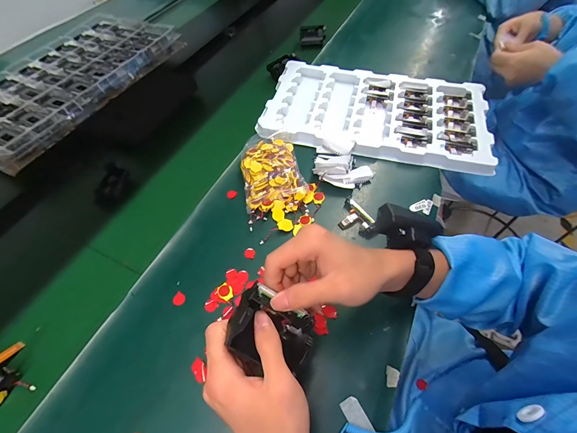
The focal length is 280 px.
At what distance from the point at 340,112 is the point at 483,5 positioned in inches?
34.02

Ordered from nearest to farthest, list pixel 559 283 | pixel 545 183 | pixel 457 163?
pixel 559 283 < pixel 457 163 < pixel 545 183

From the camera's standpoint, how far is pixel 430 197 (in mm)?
483

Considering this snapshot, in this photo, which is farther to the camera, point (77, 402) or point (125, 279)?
point (125, 279)

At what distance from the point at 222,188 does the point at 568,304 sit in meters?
0.465

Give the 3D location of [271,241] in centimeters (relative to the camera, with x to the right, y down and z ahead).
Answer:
(-2.6, 3.8, 42.8)

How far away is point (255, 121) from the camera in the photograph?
56.2 cm

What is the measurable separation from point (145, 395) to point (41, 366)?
0.153 metres

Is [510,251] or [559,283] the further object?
[510,251]

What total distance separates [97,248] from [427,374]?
57.1cm

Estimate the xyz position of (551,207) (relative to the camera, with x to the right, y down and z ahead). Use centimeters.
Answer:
(64.9, -2.2, 69.4)

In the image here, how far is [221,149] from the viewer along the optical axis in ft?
1.721

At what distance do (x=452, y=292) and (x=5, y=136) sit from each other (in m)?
0.797

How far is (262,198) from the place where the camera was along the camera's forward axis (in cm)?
46.4

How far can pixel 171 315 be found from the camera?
378 mm

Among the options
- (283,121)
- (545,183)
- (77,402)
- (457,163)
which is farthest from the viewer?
(545,183)

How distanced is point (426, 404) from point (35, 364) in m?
0.564

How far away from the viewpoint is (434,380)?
1.529 feet

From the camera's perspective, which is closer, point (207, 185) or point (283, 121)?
point (207, 185)

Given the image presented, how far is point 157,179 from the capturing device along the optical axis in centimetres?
48.1

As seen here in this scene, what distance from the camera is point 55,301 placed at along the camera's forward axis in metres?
0.398

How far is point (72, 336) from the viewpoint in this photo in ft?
1.247

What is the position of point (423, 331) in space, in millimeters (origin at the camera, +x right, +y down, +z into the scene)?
(244, 208, 508)
